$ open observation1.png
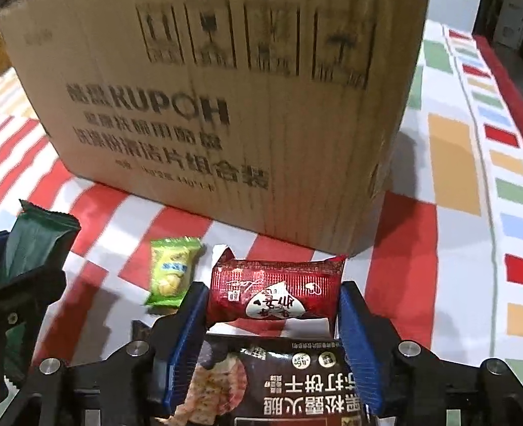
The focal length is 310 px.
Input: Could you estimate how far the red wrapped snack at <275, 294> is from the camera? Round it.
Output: Estimated at 11 cm.
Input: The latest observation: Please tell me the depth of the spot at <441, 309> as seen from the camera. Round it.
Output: Roughly 15 cm.
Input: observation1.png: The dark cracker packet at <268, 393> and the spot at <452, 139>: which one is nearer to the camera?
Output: The closer one is the dark cracker packet at <268, 393>.
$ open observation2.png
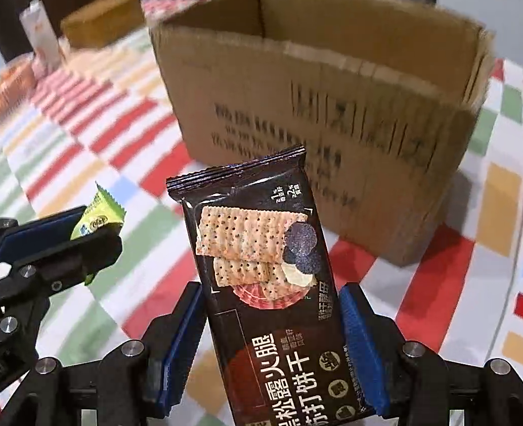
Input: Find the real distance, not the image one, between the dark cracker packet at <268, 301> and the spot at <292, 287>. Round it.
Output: They're about 1 cm apart.
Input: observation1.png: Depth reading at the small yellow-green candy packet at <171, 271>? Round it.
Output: Roughly 16 cm from the viewpoint.
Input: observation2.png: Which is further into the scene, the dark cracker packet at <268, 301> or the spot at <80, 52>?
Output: The spot at <80, 52>, I'd say.
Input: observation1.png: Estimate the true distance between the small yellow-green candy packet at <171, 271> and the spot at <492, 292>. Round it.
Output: Somewhere around 19 cm.
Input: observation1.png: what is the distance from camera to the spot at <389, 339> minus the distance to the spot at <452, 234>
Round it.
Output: About -10 cm.
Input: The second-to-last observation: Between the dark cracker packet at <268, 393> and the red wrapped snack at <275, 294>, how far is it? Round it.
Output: Somewhere around 5 cm.
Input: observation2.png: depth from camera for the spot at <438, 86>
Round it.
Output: The spot at <438, 86> sits about 23 cm away.
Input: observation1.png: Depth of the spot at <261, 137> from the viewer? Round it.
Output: Estimated at 12 cm.
